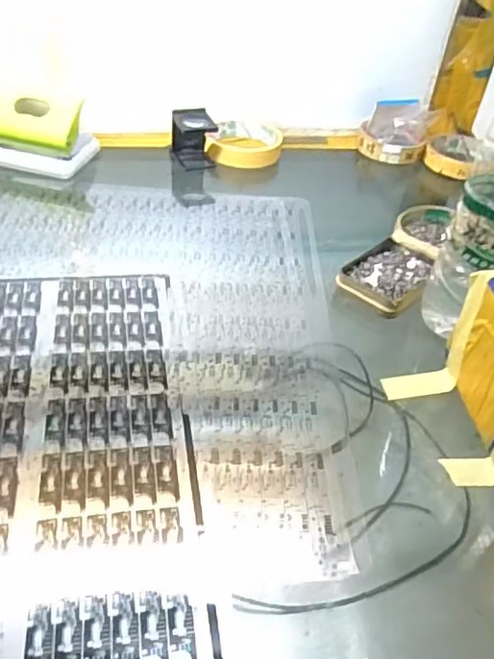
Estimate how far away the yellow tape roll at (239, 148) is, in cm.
67.8
